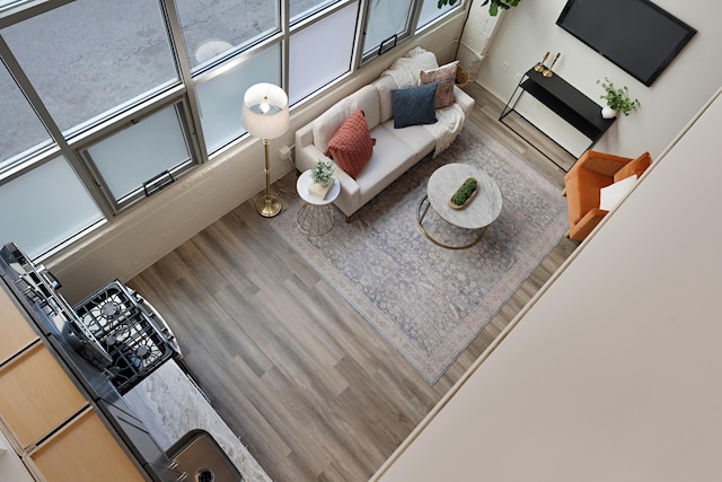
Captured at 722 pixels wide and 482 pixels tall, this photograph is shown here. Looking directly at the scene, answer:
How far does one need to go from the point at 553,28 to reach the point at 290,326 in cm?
386

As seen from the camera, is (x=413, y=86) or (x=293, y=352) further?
(x=413, y=86)

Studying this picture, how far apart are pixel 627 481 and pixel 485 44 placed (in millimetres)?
5645

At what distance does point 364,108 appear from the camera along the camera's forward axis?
4863mm

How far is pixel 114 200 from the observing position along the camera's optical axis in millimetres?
3623

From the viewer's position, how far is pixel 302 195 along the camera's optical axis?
4.45 metres

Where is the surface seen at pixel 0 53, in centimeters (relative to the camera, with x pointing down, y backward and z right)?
(-89, -245, -170)

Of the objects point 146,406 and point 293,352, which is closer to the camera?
point 146,406

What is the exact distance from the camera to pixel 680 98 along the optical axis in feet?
15.3

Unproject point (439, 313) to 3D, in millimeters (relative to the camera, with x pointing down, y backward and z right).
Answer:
(635, -4559, 689)

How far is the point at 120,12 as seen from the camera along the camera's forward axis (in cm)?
283

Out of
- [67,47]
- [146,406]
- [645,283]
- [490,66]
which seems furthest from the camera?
[490,66]

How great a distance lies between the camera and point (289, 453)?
383 centimetres

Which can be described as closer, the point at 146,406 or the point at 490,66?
the point at 146,406

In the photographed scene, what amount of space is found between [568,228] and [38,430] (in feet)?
15.3

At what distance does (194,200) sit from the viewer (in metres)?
4.25

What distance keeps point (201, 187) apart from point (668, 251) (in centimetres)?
371

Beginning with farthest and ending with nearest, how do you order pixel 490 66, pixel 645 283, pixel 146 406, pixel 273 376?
pixel 490 66, pixel 273 376, pixel 146 406, pixel 645 283

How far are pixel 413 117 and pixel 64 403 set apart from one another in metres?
3.91

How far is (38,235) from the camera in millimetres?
3383

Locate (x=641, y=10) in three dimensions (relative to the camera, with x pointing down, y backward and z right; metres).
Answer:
(-2.00, -4.51, 2.44)

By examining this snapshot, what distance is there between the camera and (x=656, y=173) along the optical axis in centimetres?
159

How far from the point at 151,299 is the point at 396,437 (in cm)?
226
